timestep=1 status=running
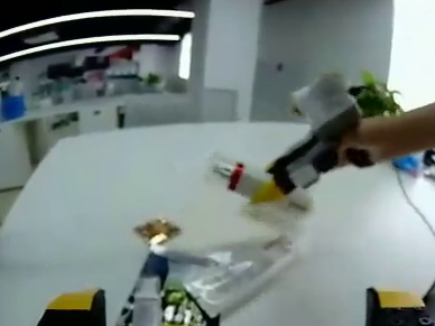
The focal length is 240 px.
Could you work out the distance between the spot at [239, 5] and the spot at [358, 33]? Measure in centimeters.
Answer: 143 cm.
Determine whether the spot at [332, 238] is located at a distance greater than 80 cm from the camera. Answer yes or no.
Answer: No.
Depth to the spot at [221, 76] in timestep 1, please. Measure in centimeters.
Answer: 278 cm.
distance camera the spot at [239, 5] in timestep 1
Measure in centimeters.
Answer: 247 cm.
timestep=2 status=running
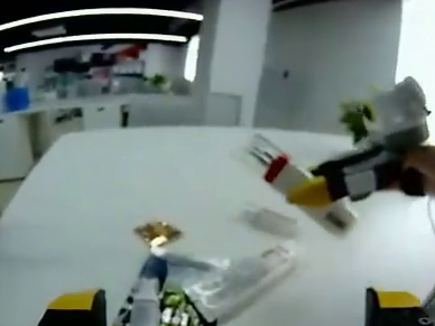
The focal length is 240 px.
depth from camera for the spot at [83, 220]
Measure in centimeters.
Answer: 38 cm.
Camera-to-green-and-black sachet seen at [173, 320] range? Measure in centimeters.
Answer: 22 cm.
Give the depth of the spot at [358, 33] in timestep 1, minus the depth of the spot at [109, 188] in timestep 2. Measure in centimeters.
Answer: 155 cm.
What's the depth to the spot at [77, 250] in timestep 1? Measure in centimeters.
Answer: 31 cm.
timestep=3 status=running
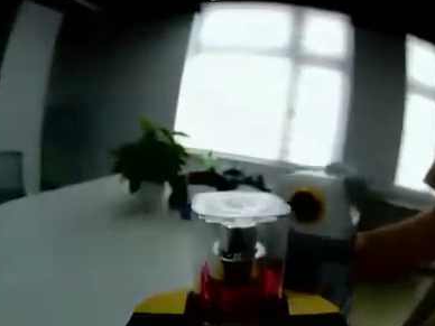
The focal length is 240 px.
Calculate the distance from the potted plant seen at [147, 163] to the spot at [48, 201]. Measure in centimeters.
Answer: 53 cm.
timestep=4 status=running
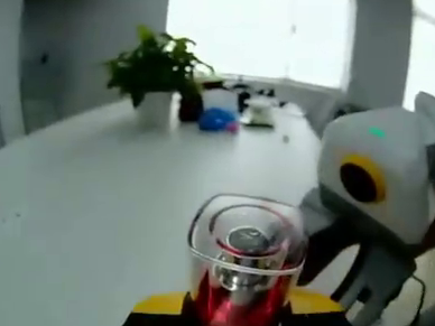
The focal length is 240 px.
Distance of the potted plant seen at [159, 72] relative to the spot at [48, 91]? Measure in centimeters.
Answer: 257 cm.
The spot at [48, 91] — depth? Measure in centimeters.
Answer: 234 cm.
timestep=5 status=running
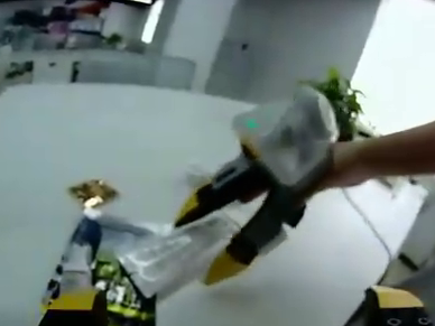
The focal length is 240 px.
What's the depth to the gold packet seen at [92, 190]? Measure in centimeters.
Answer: 32 cm.
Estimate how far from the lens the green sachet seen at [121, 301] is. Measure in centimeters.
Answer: 18 cm.
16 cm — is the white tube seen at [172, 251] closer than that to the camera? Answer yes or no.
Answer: No.
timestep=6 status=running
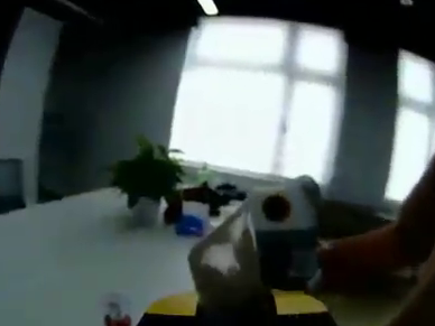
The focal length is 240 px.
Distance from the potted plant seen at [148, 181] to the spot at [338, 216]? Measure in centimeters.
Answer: 179 cm.
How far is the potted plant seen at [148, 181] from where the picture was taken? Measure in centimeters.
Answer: 102 cm.
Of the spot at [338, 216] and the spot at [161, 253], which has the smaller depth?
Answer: The spot at [161, 253].
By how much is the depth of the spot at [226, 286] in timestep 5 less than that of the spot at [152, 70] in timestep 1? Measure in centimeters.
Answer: 472 cm.
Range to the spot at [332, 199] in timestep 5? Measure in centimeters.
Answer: 54 cm.
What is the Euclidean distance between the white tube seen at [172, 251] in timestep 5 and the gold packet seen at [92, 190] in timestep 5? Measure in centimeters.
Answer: 17 cm.
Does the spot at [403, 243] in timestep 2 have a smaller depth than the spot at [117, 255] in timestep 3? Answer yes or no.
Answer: Yes.
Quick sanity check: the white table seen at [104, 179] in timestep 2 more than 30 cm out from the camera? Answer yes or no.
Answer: Yes.
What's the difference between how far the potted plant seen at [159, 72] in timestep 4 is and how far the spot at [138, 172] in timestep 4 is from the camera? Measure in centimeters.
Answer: 26 cm.
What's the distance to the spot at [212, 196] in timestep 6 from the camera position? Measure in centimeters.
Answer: 143 cm.
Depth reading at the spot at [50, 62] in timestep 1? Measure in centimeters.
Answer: 399 cm.
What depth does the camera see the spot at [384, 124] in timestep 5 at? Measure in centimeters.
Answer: 190 cm.
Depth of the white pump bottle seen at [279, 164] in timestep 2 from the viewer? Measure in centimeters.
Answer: 26 cm.
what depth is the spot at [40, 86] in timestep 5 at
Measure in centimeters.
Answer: 75 cm.
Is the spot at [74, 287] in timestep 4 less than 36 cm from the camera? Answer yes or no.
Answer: Yes.
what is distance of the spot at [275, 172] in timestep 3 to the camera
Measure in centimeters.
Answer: 225 cm.
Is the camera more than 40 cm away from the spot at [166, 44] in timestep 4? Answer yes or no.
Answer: Yes.
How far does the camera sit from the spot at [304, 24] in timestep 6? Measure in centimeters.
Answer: 214 cm.
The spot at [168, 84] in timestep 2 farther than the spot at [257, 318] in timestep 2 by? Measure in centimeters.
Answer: 447 cm.
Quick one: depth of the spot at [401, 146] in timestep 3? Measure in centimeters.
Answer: 186 cm.
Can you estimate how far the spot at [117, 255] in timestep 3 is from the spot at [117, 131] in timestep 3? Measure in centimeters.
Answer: 230 cm.
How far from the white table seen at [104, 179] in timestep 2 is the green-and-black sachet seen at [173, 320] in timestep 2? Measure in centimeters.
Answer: 42 cm.
